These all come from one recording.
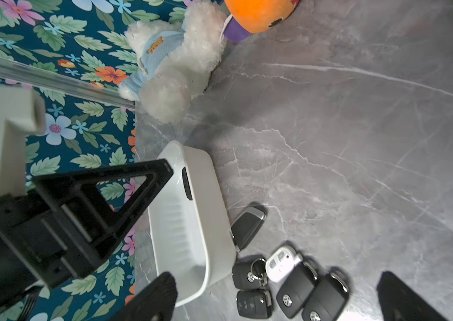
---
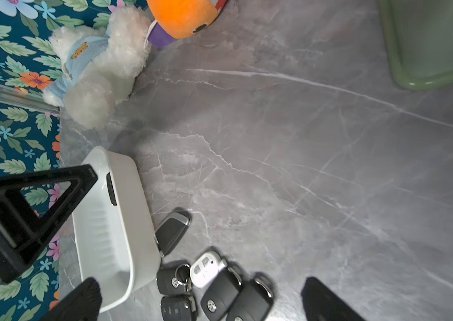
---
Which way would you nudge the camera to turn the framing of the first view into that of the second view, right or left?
right
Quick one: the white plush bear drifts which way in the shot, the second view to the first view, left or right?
right
